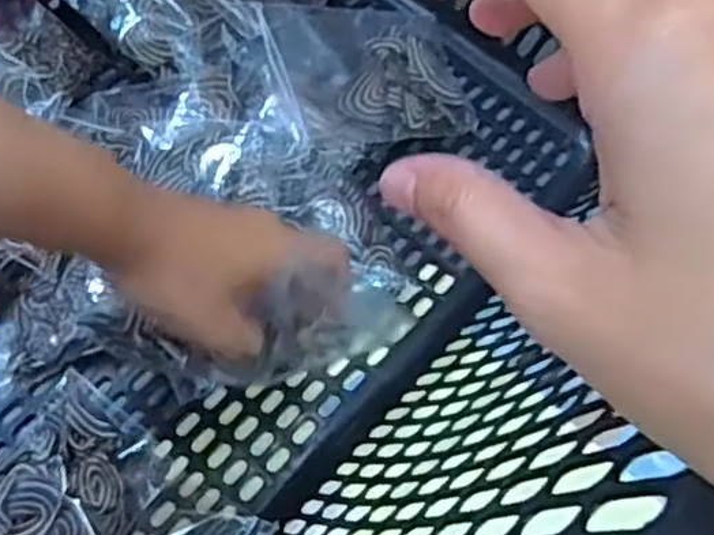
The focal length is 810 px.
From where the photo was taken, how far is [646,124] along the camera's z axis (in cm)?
13.0

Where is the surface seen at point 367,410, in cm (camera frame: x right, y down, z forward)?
(0.3, 7.7, 44.3)

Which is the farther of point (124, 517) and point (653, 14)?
point (124, 517)

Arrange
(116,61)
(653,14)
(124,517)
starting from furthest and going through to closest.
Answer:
(116,61), (124,517), (653,14)

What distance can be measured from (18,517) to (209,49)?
0.291 meters

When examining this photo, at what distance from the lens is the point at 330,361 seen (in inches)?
17.90

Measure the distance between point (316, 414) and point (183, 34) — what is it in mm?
240

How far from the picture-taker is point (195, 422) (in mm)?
425

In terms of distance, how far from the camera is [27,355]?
1.345ft

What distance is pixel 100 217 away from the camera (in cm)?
26.2

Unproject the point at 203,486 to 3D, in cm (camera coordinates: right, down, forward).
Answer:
(-8.0, 11.3, 41.2)

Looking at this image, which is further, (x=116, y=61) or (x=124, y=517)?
(x=116, y=61)

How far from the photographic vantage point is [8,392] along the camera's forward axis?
15.91 inches

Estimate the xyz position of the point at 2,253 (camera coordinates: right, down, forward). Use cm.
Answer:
(-18.9, -0.7, 40.4)

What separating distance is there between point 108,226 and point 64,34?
267mm

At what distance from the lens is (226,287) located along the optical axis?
312 mm

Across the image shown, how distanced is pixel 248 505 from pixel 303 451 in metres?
0.040

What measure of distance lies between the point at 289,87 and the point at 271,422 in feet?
0.633

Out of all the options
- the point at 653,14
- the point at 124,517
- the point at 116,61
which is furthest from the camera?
the point at 116,61

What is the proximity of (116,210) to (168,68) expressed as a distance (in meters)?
0.240

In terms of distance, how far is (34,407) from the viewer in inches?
15.93

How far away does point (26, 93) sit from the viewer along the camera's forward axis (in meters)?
0.443
